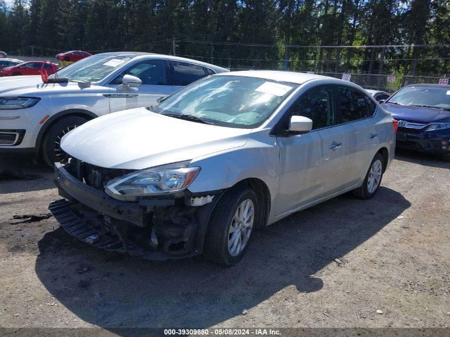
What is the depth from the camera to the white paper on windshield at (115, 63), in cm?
679.3
